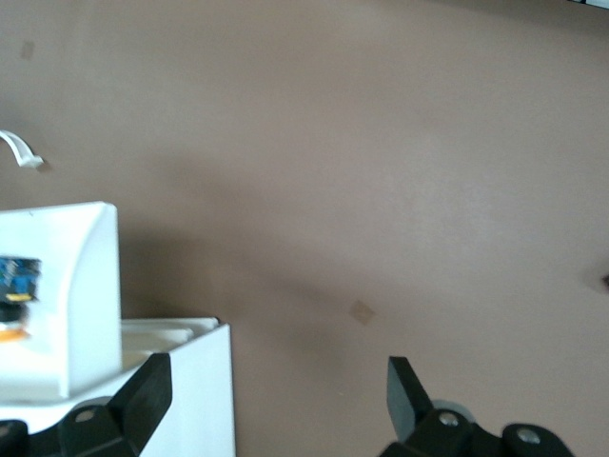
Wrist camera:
pixel (283, 354) z-depth - 52.1 cm
depth at the button seen at (17, 285) - 34.0 cm
pixel (3, 271) depth from viewpoint - 33.7 cm
closest between pixel (43, 440) and pixel (225, 153) - Pixel (43, 440)
range the button seen at (17, 285) to pixel (542, 239) - 57.4 cm
